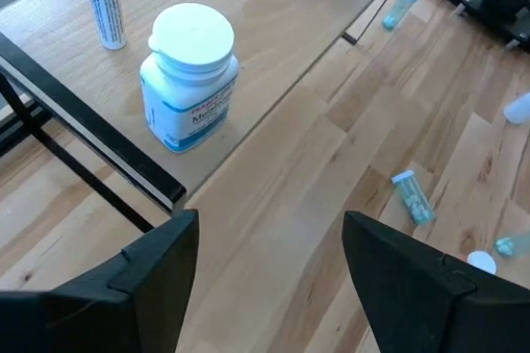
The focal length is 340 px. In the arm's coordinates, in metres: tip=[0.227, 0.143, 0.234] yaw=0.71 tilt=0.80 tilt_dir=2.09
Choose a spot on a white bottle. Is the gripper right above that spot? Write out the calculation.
White bottle: pixel (190, 67)
Where the gripper would land: (211, 293)
Error right in the picture ≈ -0.032 m
Error up in the picture ≈ 0.081 m
Picture right, in the arm's axes = (cos(yaw), sin(yaw)) = (cos(0.71), sin(0.71)) = (0.758, 0.652)
Picture up, in the arm's axes = (-sin(yaw), cos(yaw)) = (-0.652, 0.758)
Move = error right · picture right + error up · picture up = -0.032 · (0.758, 0.652) + 0.081 · (-0.652, 0.758) = (-0.077, 0.041) m
Goal = tip + move = (0.227, 0.143) + (-0.077, 0.041) = (0.150, 0.184) m
Distance to move = √((-0.077)² + 0.041²) = 0.087 m
Lined up (within 0.02 m)? 0.087 ≥ 0.02, so no
